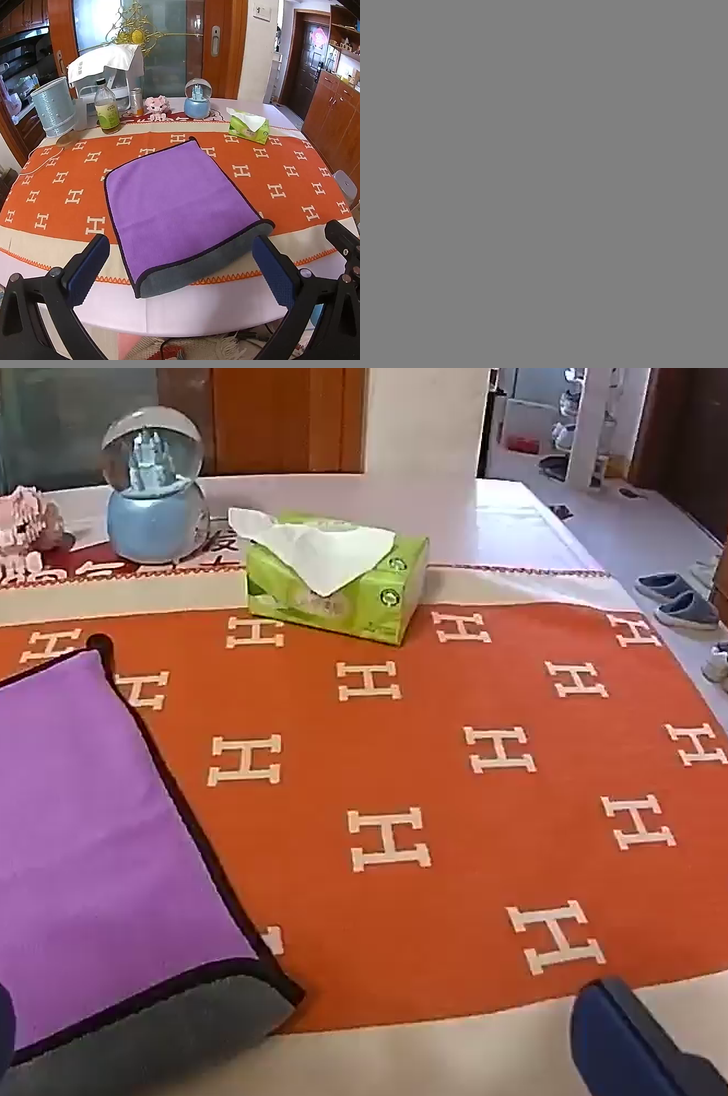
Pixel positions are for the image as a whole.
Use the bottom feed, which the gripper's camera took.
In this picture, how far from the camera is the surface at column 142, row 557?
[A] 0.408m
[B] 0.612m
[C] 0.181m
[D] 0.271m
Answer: [B] 0.612m
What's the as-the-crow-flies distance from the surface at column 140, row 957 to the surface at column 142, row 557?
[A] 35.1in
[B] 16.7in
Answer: [B] 16.7in
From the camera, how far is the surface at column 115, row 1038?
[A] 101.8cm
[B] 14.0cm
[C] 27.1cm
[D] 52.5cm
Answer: [C] 27.1cm
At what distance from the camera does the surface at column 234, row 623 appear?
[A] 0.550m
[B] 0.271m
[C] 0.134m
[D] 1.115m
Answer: [A] 0.550m
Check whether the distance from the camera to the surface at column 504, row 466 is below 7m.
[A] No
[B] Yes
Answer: [B] Yes
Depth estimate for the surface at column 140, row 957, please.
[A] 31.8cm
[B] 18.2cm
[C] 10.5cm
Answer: [A] 31.8cm
